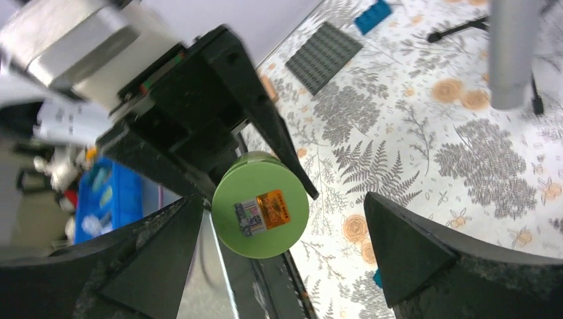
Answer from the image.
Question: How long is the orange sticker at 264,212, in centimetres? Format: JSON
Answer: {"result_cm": 1.8}

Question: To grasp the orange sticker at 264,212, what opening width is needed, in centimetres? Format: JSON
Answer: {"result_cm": 1.2}

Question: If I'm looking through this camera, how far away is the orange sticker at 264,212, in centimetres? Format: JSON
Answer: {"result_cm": 14.2}

